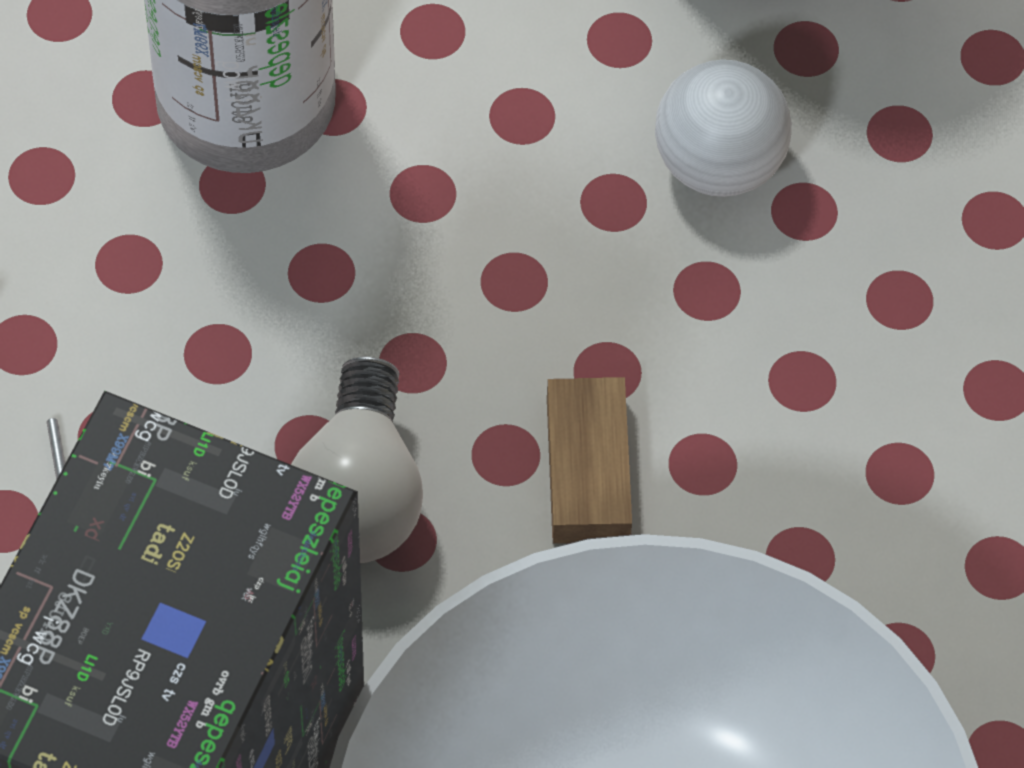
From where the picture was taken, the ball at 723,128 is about 117cm away.
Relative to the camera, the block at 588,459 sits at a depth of 115cm.
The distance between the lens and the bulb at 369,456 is 112cm.
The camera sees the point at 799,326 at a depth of 118cm.
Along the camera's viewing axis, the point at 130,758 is 94cm out.
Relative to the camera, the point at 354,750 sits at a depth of 106cm.
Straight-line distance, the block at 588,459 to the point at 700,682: 8cm.
